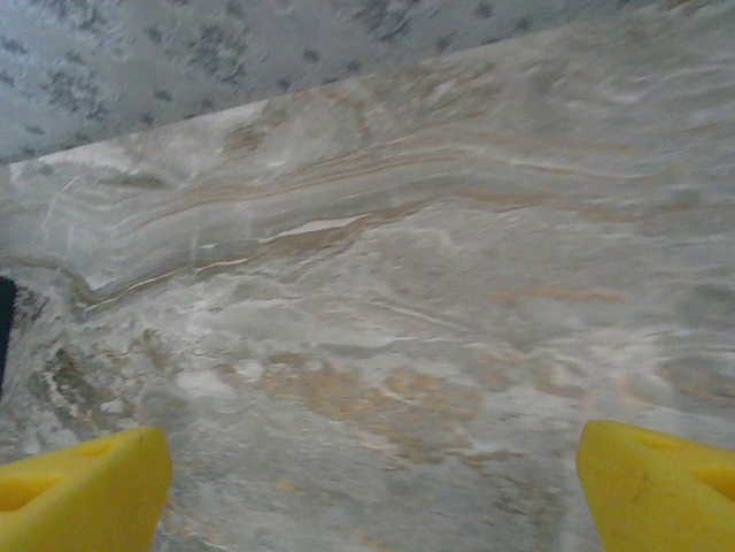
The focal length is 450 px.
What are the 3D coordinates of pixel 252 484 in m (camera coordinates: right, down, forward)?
(-0.063, 0.112, 0.239)

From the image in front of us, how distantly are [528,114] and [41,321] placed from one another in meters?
0.350

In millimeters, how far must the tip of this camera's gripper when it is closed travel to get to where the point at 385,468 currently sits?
146

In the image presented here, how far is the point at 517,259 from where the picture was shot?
0.242 meters

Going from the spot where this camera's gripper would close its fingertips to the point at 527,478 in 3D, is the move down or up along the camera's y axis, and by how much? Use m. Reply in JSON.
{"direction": "down", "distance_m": 0.059}

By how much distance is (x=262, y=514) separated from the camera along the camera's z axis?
0.233m

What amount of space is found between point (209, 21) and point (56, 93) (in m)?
0.136

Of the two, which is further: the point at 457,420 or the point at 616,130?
the point at 616,130

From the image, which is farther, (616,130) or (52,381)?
(52,381)

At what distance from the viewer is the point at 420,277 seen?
253 millimetres

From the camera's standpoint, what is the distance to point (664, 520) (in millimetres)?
69

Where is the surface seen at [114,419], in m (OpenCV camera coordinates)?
(-0.156, 0.087, 0.271)

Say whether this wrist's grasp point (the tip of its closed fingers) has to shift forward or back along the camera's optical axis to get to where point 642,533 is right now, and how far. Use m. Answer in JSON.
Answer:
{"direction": "back", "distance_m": 0.019}

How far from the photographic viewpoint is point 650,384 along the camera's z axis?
0.209 meters

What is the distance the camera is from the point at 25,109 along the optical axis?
329 millimetres

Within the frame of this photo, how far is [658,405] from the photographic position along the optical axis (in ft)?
0.674

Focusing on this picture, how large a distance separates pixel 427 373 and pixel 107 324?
8.39 inches

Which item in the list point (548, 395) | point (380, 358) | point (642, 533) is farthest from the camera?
point (380, 358)

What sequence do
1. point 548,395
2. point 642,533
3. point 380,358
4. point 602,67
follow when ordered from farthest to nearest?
point 602,67 → point 380,358 → point 548,395 → point 642,533

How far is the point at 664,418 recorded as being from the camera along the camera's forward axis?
0.203 meters

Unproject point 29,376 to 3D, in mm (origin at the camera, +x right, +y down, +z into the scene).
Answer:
(-227, 67, 297)

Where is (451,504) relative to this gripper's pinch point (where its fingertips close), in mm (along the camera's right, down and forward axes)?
(39, 73, 120)

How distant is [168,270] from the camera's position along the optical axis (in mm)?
296

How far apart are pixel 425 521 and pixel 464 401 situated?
2.34 inches

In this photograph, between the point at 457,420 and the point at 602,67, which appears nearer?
the point at 457,420

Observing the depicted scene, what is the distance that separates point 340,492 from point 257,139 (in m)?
0.231

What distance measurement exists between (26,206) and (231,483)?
0.277 metres
